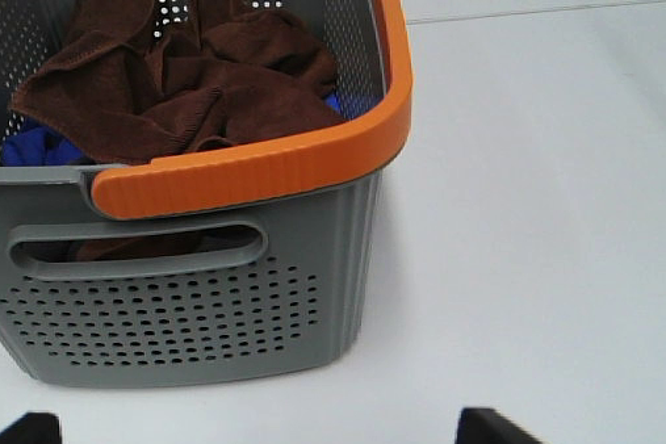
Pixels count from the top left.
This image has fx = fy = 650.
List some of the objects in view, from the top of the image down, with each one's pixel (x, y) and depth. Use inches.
brown cloth: [231, 72], 19.0 in
blue cloth: [36, 145], 18.1 in
brown cloth: [221, 238], 12.8 in

